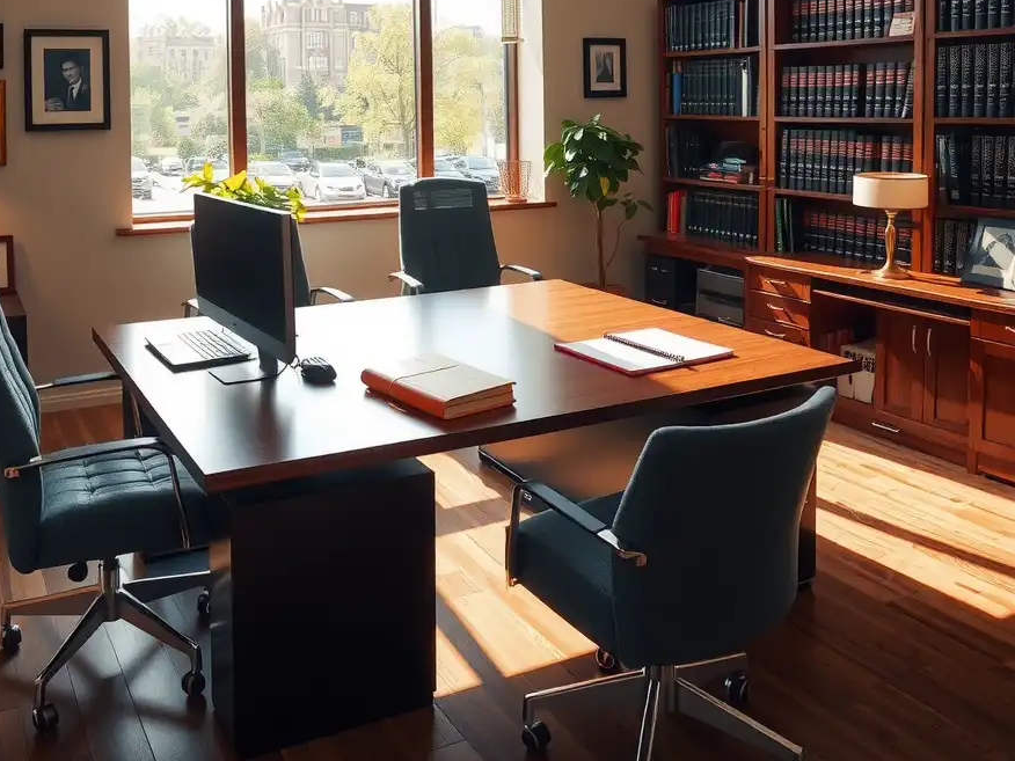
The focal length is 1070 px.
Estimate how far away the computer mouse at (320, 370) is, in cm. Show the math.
Edge pixels: (299, 372), (336, 372)
Physical size ≈ 9.6 cm
Size in pixels = 336 - 299 = 37 px
Distance = focal length × physical size / size in pixels = 1070 × 9.6 / 37 = 277.6 cm
